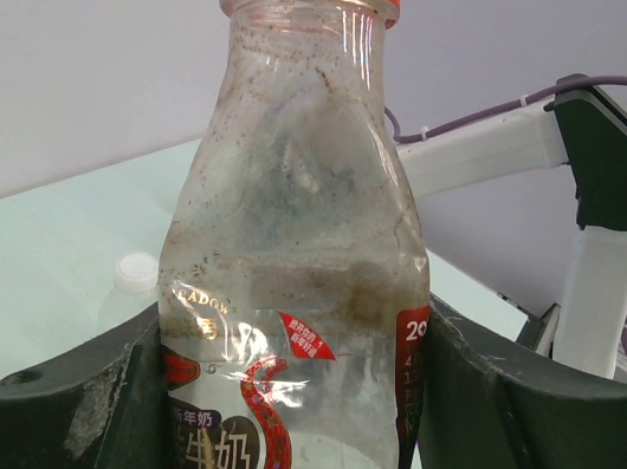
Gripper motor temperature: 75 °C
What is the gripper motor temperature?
75 °C

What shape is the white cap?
Round

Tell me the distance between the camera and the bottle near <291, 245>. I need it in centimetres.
Around 9.8 centimetres.

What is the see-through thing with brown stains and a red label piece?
It is a dirty, empty plastic bottle.

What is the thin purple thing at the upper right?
A cable

